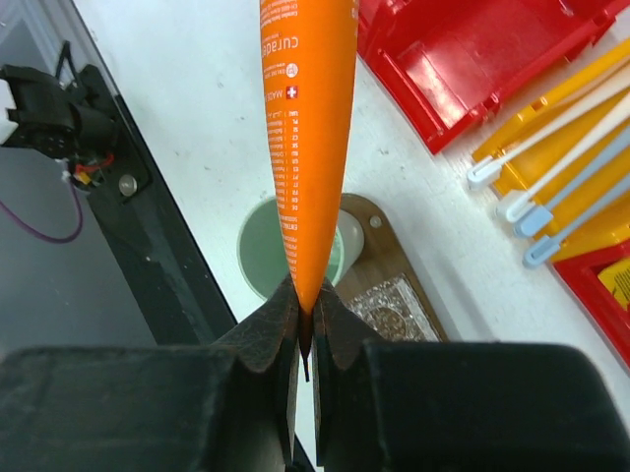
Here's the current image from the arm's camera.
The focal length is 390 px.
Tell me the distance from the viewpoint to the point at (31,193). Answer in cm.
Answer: 62.7 centimetres
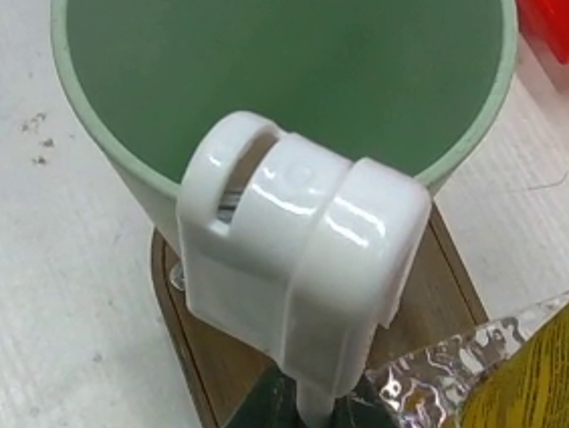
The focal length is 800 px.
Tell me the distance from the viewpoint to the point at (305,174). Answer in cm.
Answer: 6.9 centimetres
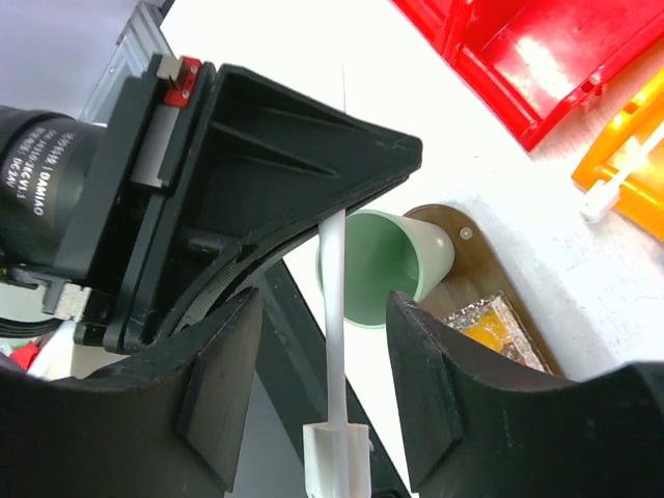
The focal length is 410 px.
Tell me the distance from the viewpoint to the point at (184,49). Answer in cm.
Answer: 61.2 centimetres
